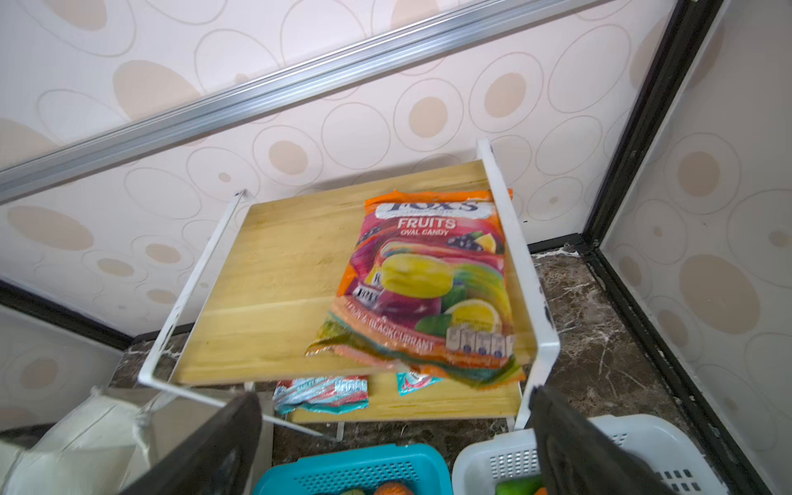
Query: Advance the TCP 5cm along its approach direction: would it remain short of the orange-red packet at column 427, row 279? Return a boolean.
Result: true
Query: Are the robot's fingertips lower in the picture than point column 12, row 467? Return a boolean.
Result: false
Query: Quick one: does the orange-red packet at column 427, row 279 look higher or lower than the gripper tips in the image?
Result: higher
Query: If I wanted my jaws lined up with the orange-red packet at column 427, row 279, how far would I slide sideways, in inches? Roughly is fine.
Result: right: 1in
